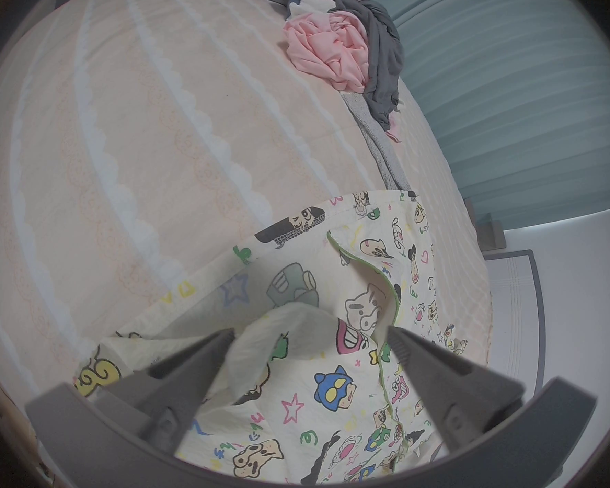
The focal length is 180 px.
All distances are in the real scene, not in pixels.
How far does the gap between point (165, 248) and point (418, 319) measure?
341mm

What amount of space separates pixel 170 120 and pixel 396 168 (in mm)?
312

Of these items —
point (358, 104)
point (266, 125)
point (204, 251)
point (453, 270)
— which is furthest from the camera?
point (453, 270)

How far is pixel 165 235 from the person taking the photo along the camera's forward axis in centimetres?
9.4

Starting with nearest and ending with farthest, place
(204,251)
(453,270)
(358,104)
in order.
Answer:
(204,251)
(358,104)
(453,270)

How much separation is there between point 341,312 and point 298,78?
0.291 m

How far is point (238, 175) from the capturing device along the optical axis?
0.126 m

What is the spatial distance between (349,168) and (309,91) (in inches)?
4.74

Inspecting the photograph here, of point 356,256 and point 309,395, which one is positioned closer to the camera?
point 309,395

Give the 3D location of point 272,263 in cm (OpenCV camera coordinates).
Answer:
(-2.5, 1.4, 13.1)

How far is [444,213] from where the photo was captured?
474mm

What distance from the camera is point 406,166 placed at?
0.332 meters

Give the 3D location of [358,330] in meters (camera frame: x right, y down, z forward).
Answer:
(0.052, 0.085, 0.159)

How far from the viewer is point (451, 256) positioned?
0.460 m

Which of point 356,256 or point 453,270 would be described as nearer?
point 356,256

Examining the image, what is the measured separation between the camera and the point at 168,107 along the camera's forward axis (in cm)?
9.7

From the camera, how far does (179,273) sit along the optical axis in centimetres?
9.6

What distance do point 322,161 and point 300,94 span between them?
100 millimetres

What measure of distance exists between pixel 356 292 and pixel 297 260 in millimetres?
75

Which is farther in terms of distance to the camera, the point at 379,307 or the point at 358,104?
the point at 358,104

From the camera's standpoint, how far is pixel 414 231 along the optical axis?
26.2 cm

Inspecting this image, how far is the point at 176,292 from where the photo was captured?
0.093m

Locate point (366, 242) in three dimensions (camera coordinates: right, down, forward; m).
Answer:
(0.071, -0.002, 0.197)
